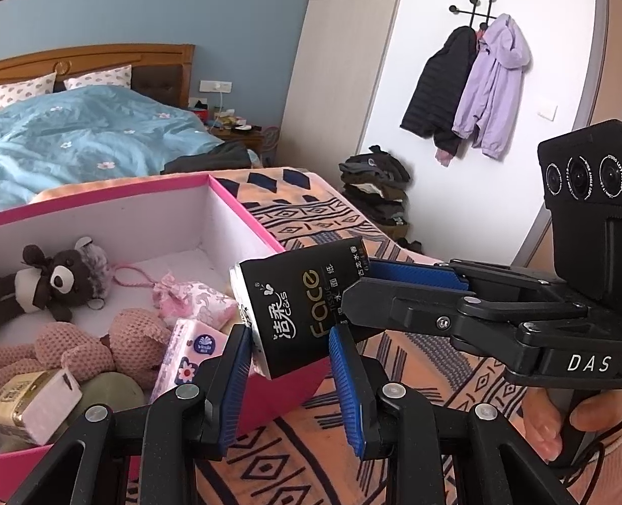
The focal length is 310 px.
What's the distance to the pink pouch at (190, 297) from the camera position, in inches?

10.2

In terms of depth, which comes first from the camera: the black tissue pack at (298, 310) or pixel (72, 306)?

black tissue pack at (298, 310)

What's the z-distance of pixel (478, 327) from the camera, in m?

0.090

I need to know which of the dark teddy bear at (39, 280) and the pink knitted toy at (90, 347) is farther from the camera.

dark teddy bear

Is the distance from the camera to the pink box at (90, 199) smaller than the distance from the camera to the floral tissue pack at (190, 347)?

No.

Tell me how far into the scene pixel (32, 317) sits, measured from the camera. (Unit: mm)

213

